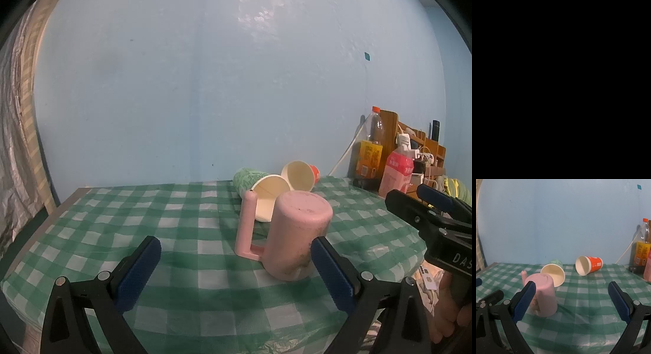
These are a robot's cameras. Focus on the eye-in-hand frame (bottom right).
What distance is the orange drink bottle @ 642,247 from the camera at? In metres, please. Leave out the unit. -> 0.373
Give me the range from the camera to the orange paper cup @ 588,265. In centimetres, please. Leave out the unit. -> 36.0
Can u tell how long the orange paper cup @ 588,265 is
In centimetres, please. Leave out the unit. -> 12.1
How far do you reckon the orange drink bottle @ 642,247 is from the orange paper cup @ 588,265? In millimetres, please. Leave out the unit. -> 286
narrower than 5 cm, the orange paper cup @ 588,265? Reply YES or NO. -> NO.
